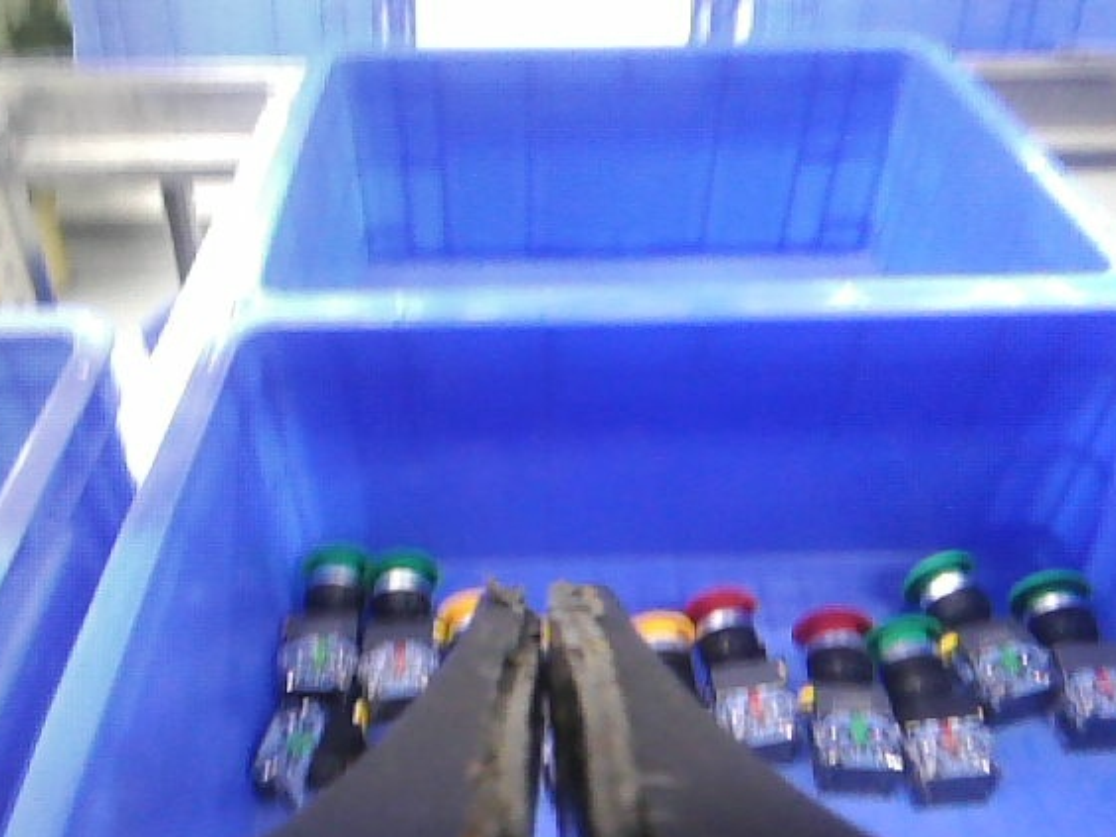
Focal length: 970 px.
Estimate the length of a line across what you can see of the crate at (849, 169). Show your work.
Real span ~ 41.9 cm
Opposite edges: (278, 170), (1055, 170)
Span in the image = 1055 - 278 = 777 px
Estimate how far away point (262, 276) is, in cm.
46.2
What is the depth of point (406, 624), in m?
0.457
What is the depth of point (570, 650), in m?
0.097
